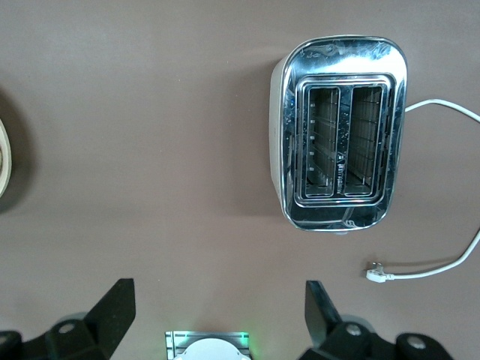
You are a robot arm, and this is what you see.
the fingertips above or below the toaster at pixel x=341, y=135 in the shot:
Below.
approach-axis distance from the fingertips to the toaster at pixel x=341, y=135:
8.1 inches.
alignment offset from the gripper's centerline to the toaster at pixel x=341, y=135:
5.4 inches to the right, then 3.7 inches up.
